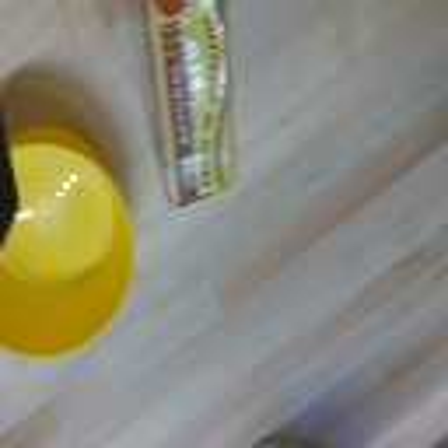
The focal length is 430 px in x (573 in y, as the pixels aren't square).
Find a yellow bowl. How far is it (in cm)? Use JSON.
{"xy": [43, 316], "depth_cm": 33.0}
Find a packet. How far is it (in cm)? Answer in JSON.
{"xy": [190, 61], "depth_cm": 19.8}
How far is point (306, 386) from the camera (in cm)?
49.0
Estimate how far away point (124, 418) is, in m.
0.428
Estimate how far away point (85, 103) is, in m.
0.308
